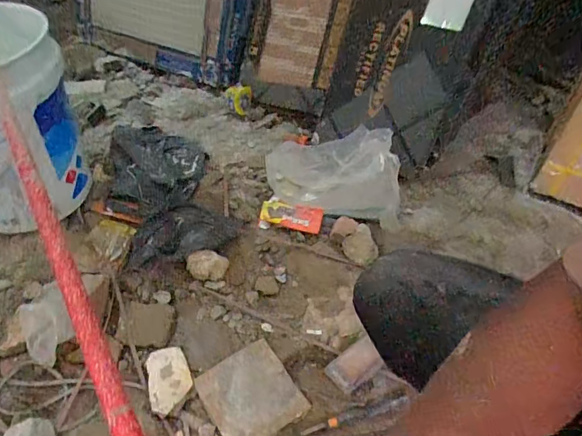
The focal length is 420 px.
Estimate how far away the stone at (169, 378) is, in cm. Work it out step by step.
Edge pixels: (169, 347), (169, 415)
Physical size ≈ 10.9 cm
Size in the image = 415 - 347 = 68 px
Distance from the camera = focal length × physical size / size in the image = 420 × 10.9 / 68 = 67.3 cm
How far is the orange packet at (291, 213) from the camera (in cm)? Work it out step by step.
Edge pixels: (260, 209), (322, 222)
Physical size ≈ 13.4 cm
Size in the image = √((322 - 260)² + (222 - 209)²) = 63 px
Distance from the camera = focal length × physical size / size in the image = 420 × 13.4 / 63 = 89.3 cm
